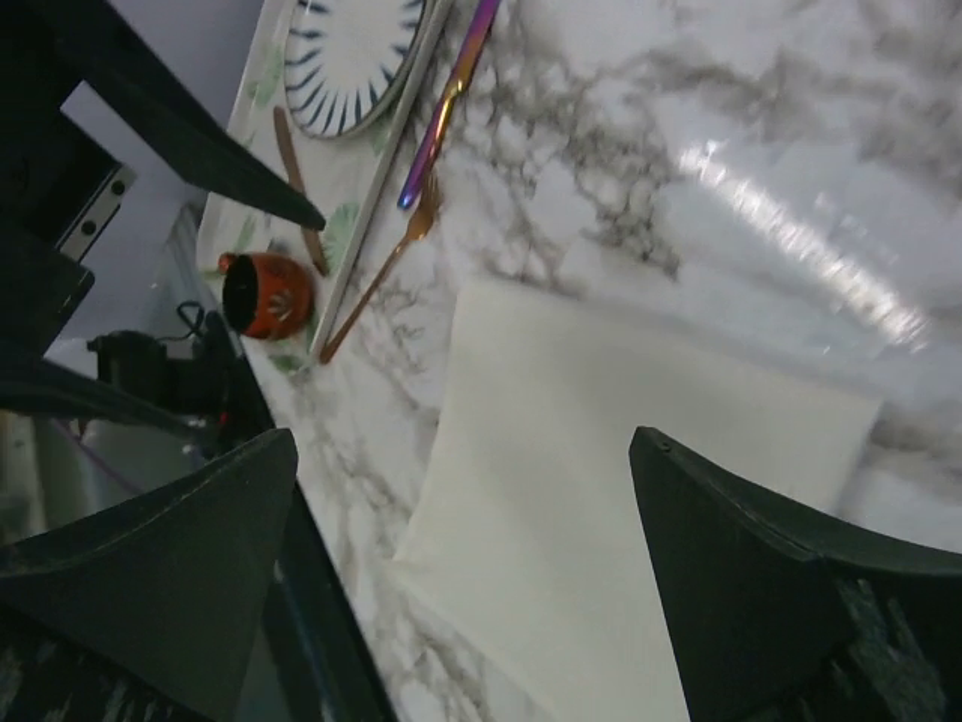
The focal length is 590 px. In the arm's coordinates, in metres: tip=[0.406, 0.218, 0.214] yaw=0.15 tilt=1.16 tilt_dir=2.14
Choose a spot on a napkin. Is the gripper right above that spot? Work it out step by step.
Napkin: pixel (522, 548)
Where the gripper would land: (749, 435)
Offset right in the picture: about -0.146 m
Offset up in the picture: about -0.071 m
Picture right, in the arm's axes = (cos(yaw), sin(yaw)) = (cos(0.15), sin(0.15)) = (0.989, 0.149)
Picture up, in the arm's axes = (-sin(yaw), cos(yaw)) = (-0.149, 0.989)
Move = offset right * picture right + offset up * picture up = -0.146 * (0.989, 0.149) + (-0.071) * (-0.149, 0.989) = (-0.134, -0.092) m
Goal = tip + move = (0.406, 0.218) + (-0.134, -0.092) = (0.272, 0.126) m
Length of the move = sqrt((-0.134)^2 + (-0.092)^2) = 0.163 m
Lined up (within 0.02 m)? 0.163 >= 0.02, so no
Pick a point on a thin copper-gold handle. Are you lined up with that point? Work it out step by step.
Thin copper-gold handle: pixel (338, 337)
Where the gripper would land: (749, 435)
Offset right in the picture: about -0.349 m
Offset up in the picture: about 0.091 m
Picture right, in the arm's axes = (cos(yaw), sin(yaw)) = (cos(0.15), sin(0.15)) = (0.989, 0.149)
Picture up, in the arm's axes = (-sin(yaw), cos(yaw)) = (-0.149, 0.989)
Move = offset right * picture right + offset up * picture up = -0.349 * (0.989, 0.149) + 0.091 * (-0.149, 0.989) = (-0.359, 0.038) m
Goal = tip + move = (0.406, 0.218) + (-0.359, 0.038) = (0.047, 0.256) m
Length of the move = sqrt((-0.359)^2 + 0.038^2) = 0.361 m
Lined up (within 0.02 m)? 0.361 >= 0.02, so no
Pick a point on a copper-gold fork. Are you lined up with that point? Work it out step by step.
Copper-gold fork: pixel (423, 218)
Where the gripper would land: (749, 435)
Offset right in the picture: about -0.236 m
Offset up in the picture: about 0.172 m
Picture right, in the arm's axes = (cos(yaw), sin(yaw)) = (cos(0.15), sin(0.15)) = (0.989, 0.149)
Picture up, in the arm's axes = (-sin(yaw), cos(yaw)) = (-0.149, 0.989)
Move = offset right * picture right + offset up * picture up = -0.236 * (0.989, 0.149) + 0.172 * (-0.149, 0.989) = (-0.259, 0.135) m
Goal = tip + move = (0.406, 0.218) + (-0.259, 0.135) = (0.147, 0.353) m
Length of the move = sqrt((-0.259)^2 + 0.135^2) = 0.292 m
Lined up (within 0.02 m)? 0.292 >= 0.02, so no
